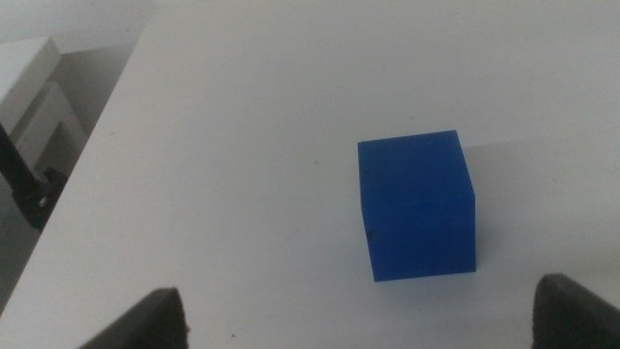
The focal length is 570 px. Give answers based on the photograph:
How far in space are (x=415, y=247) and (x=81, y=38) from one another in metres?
0.507

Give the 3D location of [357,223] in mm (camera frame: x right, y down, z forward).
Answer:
(25, 26, 299)

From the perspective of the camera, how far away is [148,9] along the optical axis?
0.603 metres

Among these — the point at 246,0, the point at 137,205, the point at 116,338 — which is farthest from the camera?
the point at 246,0

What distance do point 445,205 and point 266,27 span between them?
33.3 cm

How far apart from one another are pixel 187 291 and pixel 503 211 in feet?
0.534

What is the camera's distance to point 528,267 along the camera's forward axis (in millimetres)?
255

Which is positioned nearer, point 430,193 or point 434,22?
point 430,193

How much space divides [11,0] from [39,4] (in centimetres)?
2.7

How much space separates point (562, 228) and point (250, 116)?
0.219 metres

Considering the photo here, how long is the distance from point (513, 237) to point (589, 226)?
36 mm

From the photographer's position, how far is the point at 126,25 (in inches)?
24.18

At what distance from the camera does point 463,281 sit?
0.843 feet

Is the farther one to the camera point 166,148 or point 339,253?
point 166,148

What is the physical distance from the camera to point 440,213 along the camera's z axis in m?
0.232

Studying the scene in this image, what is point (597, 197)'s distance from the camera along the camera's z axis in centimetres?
28.0

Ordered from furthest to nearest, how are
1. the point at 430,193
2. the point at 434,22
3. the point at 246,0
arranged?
1. the point at 246,0
2. the point at 434,22
3. the point at 430,193

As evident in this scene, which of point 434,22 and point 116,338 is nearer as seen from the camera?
point 116,338

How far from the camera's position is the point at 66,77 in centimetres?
65.4

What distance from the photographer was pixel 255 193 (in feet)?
1.097

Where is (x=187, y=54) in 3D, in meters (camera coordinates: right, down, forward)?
(-0.105, -0.102, 0.497)

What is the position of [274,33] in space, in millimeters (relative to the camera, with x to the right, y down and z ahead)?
(-31, -123, 501)

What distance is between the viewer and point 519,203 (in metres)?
0.288
